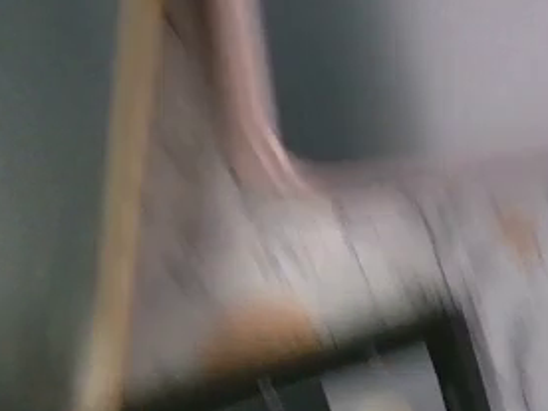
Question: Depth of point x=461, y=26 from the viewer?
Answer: 26.9 cm, roughly.

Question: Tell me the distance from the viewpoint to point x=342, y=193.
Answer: That's 25.0 cm.

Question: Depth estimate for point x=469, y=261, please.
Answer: It's about 26.5 cm away.

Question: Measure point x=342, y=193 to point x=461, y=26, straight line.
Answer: They're about 6.6 cm apart.

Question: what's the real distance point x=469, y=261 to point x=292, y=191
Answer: Looks like 6.0 cm.

